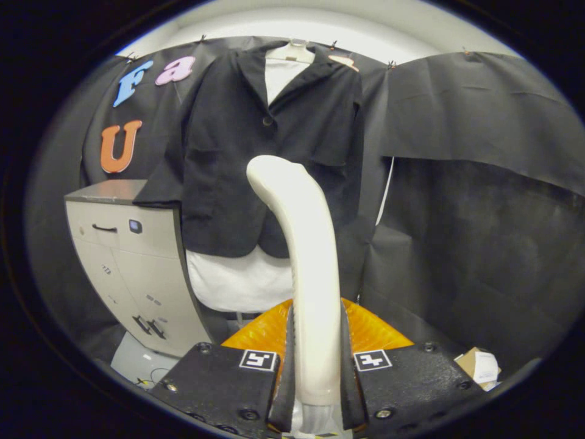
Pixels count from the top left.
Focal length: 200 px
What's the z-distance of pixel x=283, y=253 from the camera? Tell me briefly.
I'd say 15.9 inches.
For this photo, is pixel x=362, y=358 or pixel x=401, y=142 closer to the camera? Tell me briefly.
pixel x=362, y=358
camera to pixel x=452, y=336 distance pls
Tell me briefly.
Somewhere near 17.8 inches.
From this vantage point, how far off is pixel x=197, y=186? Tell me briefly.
Somewhere near 13.6 inches.
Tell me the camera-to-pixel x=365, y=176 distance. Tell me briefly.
Its depth is about 37.1 inches.
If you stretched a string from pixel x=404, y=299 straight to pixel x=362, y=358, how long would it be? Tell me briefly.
I'd say 38.2 inches.
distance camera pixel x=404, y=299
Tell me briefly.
30.7 inches, roughly.
